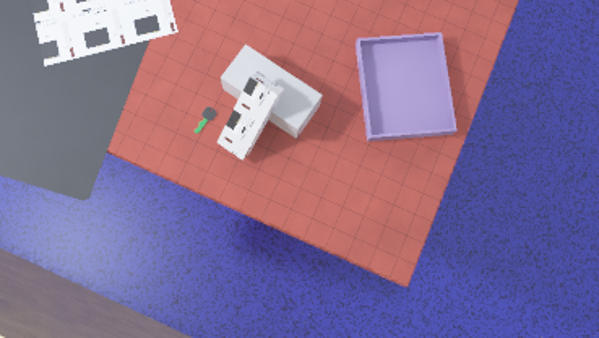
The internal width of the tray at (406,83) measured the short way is 13 cm.
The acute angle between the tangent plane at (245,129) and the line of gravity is 45°.
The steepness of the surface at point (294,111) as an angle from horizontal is 0°.
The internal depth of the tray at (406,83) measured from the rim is 2 cm.
